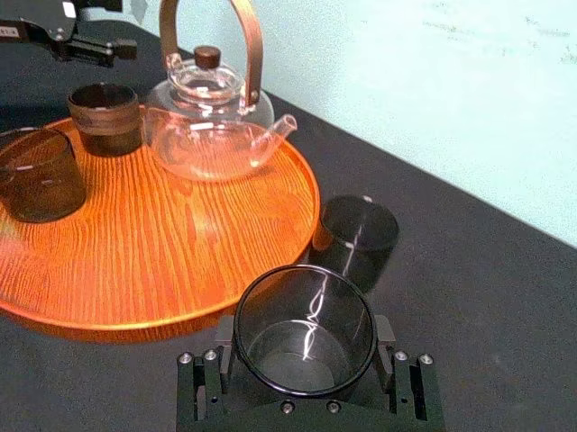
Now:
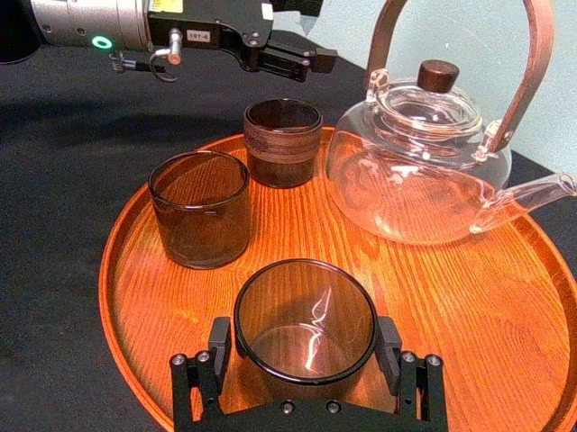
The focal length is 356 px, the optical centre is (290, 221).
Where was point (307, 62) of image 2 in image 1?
[111, 52]
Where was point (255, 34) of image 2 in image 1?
[60, 30]
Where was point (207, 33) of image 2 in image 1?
[14, 29]
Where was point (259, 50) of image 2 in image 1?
[65, 43]
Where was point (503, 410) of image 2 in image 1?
[264, 265]
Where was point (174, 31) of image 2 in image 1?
out of view
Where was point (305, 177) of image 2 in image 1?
[132, 146]
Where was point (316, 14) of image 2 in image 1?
[120, 10]
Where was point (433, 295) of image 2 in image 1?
[229, 212]
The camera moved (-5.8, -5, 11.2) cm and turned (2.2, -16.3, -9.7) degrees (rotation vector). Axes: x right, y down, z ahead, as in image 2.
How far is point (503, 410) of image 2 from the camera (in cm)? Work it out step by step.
Match in image 1: (264, 265)
Lens distortion: small
Without the rotation = (264, 265) rotated by (-2.2, 16.3, 9.7) degrees = (358, 283)
Parallax in x = 358 - 503 = -145 px
Pixels from centre = 358 - 290 = 68 px
Depth = (focal length · move right - pixels from centre · move ahead) / parallax = (356 · (-5.8) - 68 · 11.2) / (-145) = (-2064.8 - 761.6) / (-145) = -2826.4 / (-145) = 19.5 cm
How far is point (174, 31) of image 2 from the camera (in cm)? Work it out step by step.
Match in image 1: out of view, so can't triangulate
Depth by eye ≈ 28.0 cm
